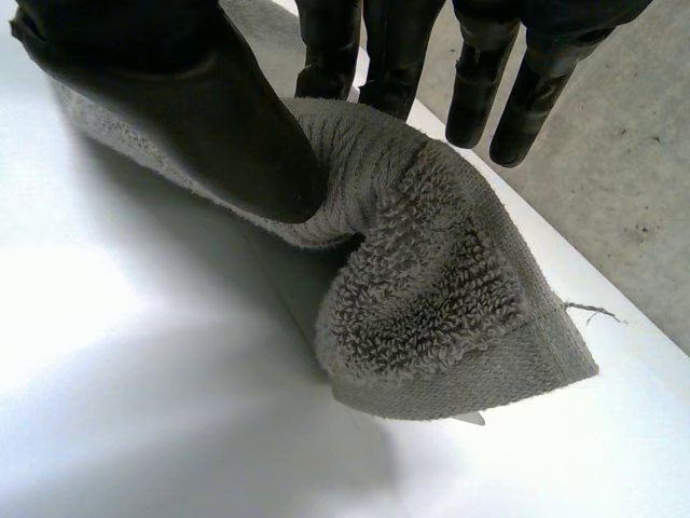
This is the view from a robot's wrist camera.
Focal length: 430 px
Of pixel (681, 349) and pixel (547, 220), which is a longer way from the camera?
pixel (547, 220)

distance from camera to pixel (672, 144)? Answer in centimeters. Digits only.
52.8

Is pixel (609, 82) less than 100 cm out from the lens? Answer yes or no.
Yes.

